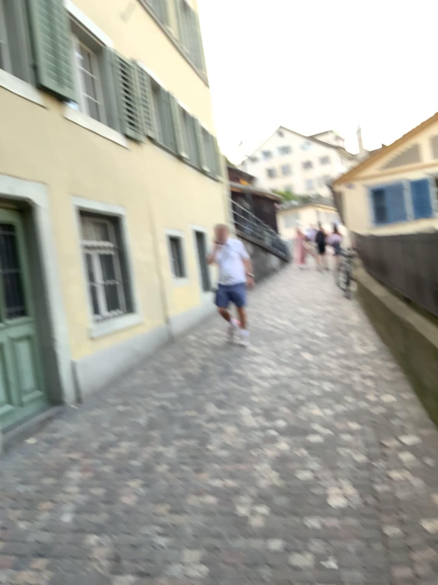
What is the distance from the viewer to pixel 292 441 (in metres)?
3.61

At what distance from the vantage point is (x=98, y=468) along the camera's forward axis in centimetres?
353

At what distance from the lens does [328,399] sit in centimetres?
436

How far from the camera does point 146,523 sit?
2.72m

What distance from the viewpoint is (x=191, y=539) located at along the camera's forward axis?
2.52 meters

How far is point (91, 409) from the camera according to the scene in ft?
16.1

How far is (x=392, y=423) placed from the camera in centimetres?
364

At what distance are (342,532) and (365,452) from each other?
894mm

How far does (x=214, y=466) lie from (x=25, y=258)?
2.79m

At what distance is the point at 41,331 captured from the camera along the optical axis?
4898 millimetres

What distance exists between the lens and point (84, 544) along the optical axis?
2.60 m

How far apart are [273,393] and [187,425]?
0.99 m

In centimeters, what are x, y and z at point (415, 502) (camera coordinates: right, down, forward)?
(103, 112, 260)

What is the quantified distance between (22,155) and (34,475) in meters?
3.09

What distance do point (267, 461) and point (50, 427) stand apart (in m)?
2.17

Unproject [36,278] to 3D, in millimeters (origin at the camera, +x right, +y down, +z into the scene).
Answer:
(-1828, -119, 4891)

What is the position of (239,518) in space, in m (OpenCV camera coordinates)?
(0.11, 1.24, 2.66)
